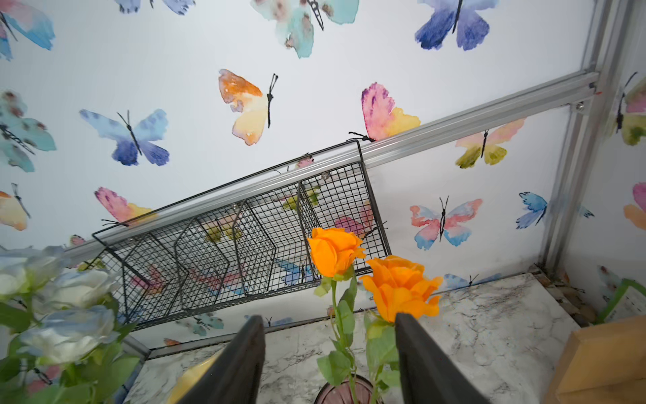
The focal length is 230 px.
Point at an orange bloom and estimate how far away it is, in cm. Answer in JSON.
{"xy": [335, 244], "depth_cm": 26.2}
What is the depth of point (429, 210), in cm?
47.8
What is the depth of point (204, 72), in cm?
33.6
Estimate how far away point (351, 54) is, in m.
0.33
